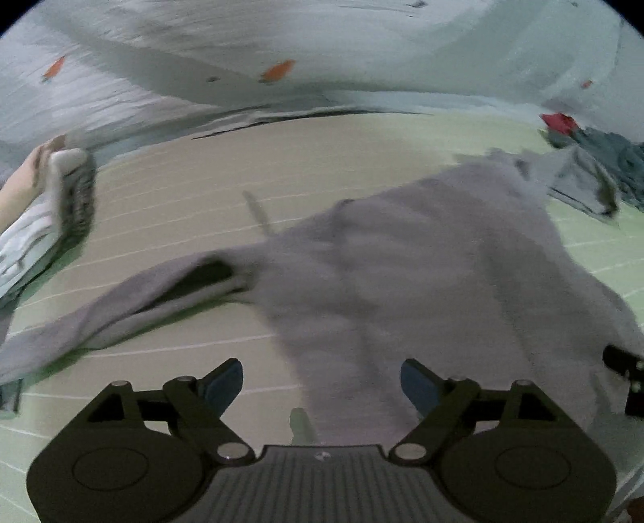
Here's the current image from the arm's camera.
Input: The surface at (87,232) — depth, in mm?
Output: The depth is 357 millimetres.
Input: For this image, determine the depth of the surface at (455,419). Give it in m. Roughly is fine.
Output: Around 0.07 metres.
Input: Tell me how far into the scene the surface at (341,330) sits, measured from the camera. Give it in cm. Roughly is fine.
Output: Around 24 centimetres.
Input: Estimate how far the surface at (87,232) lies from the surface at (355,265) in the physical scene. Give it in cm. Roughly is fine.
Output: Around 41 centimetres, point to point.
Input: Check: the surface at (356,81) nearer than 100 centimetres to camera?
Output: Yes.
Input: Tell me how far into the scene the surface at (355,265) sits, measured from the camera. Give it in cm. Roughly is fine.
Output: It's roughly 27 centimetres from the lens.
